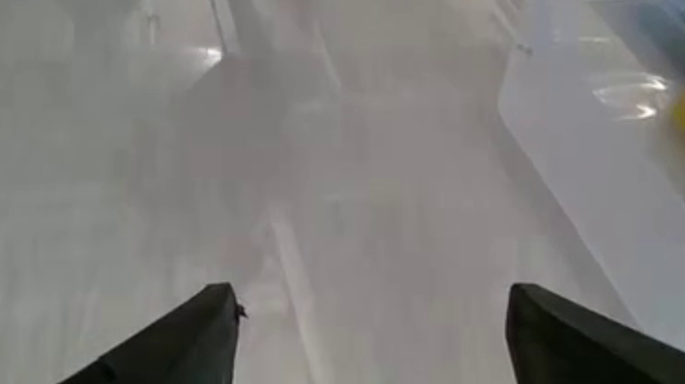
What depth does the camera see the point at (654, 45) at in mm? 360 mm
What depth does the camera see the point at (168, 147) at in mm? 278 mm
What depth does the camera see the point at (594, 357) at in mm? 79 mm
